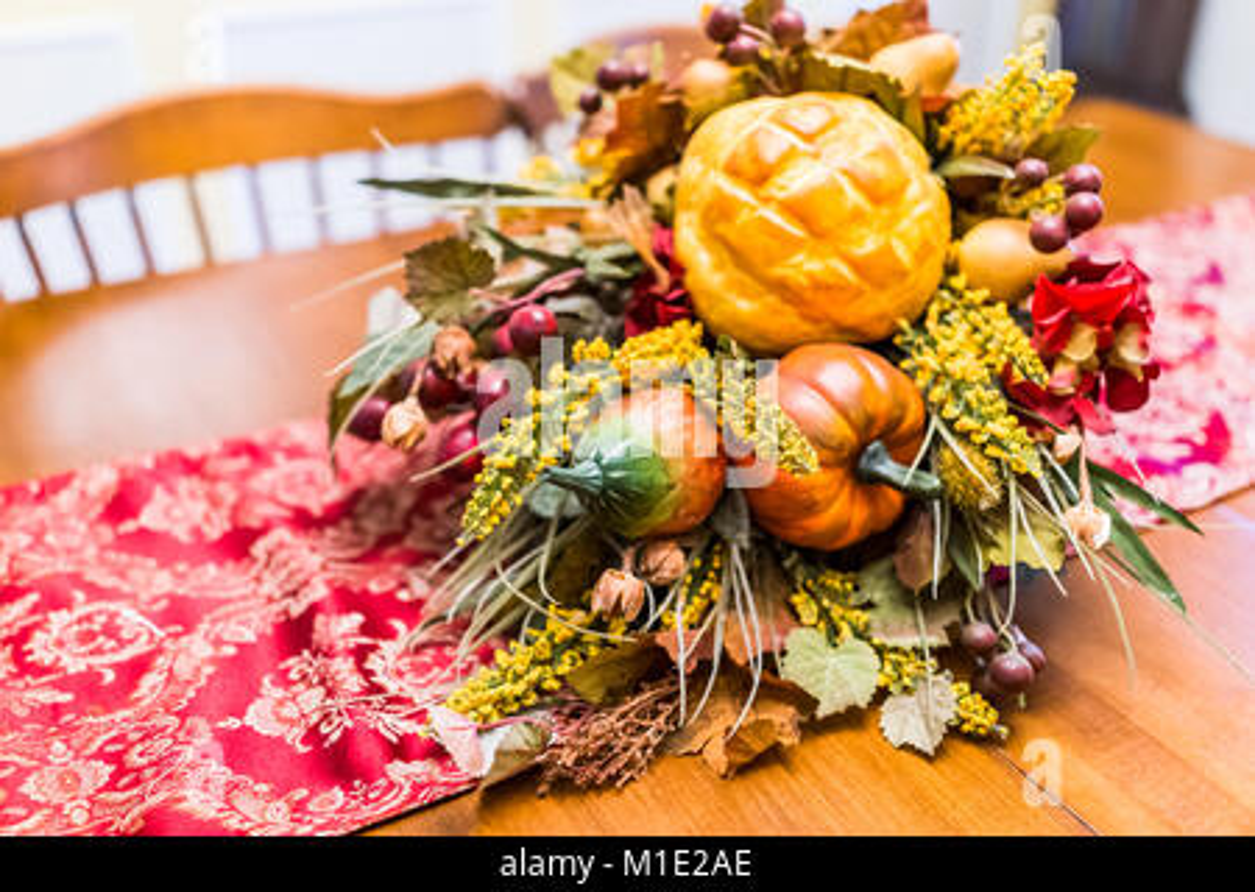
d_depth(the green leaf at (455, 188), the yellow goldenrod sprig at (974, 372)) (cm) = 12
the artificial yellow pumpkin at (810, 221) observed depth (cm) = 65
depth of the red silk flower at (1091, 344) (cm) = 66
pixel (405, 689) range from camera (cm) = 67
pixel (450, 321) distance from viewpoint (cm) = 71
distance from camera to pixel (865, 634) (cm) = 66
